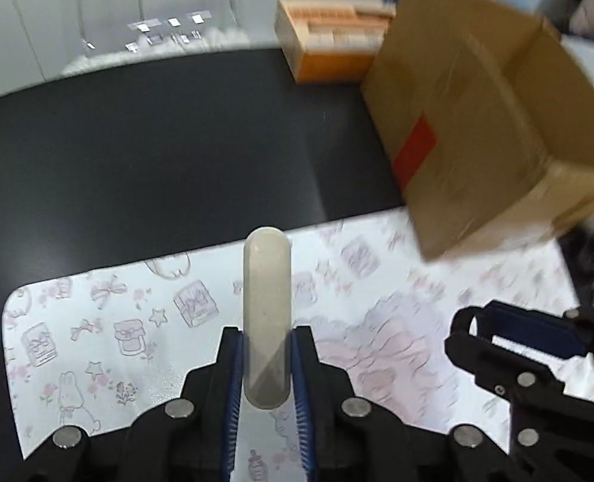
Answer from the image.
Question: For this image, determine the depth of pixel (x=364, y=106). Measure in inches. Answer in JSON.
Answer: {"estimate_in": 20.3}

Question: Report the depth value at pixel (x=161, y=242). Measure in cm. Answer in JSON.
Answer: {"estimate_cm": 38.1}

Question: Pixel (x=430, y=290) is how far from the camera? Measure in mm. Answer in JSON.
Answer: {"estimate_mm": 423}

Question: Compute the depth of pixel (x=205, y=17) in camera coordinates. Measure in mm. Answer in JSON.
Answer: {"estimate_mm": 908}

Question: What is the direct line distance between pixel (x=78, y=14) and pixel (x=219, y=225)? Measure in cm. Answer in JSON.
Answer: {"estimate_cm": 83.9}

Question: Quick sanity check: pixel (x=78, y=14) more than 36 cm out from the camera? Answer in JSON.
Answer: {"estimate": true}

